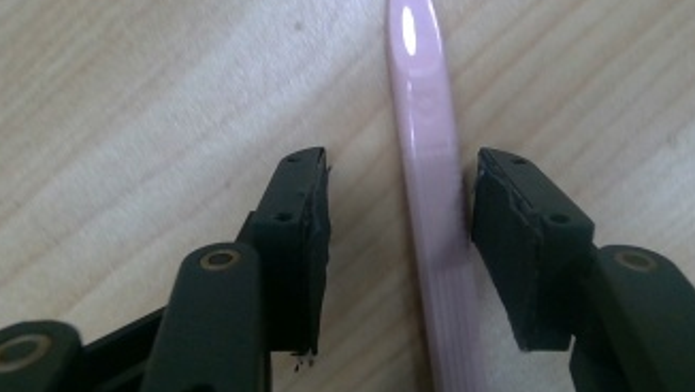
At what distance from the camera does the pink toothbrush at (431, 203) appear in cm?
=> I'd say 10.6 centimeters.
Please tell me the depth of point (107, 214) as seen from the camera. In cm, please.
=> It's 11.1 centimeters away.
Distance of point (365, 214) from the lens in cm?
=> Depth: 11.0 centimeters.
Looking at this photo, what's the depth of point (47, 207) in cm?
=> It's 11.1 centimeters away.
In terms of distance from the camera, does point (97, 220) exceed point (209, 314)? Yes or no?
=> yes
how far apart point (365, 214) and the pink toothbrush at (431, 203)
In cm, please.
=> roughly 1.6 centimeters
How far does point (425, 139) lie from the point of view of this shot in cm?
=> Close to 10.4 centimeters.
